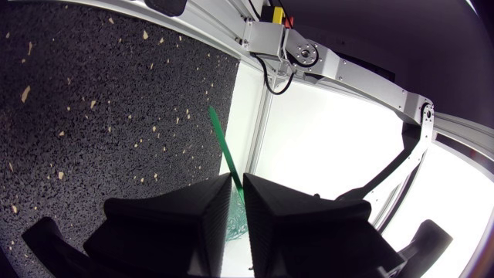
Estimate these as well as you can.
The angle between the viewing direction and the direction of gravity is 78 degrees.
